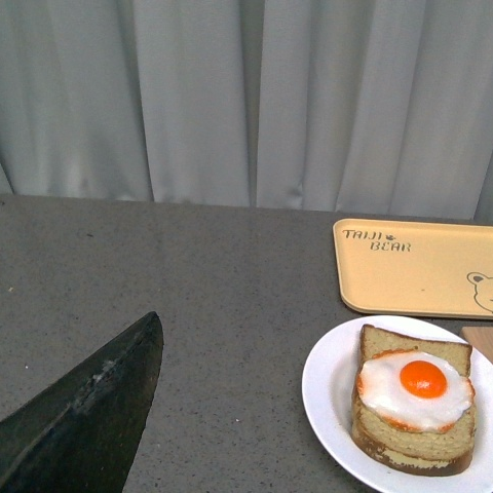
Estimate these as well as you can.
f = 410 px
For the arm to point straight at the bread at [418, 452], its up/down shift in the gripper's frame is 23.6 cm down.
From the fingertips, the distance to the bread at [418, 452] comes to 28.1 cm.
